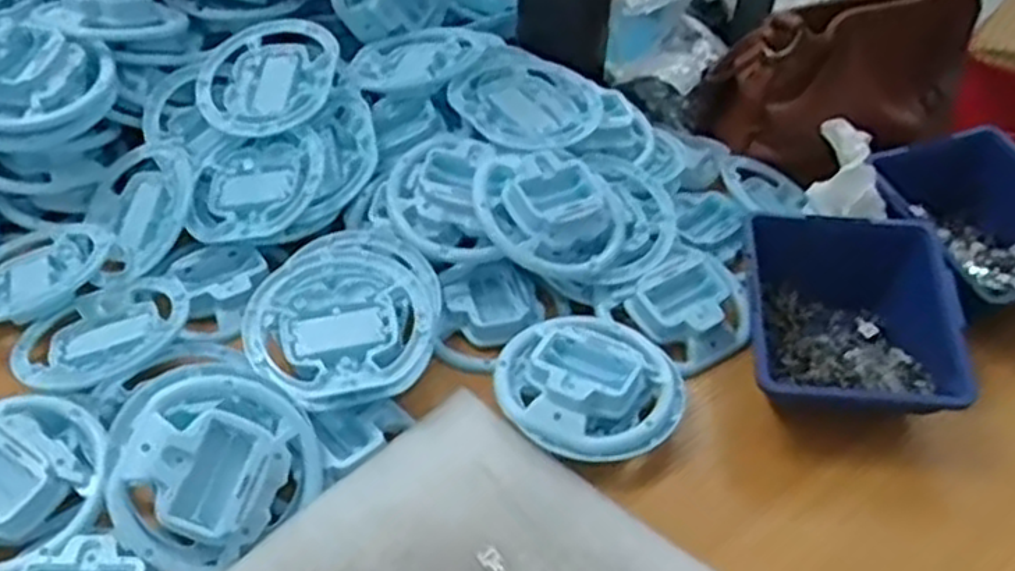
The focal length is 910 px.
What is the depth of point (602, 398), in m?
0.525
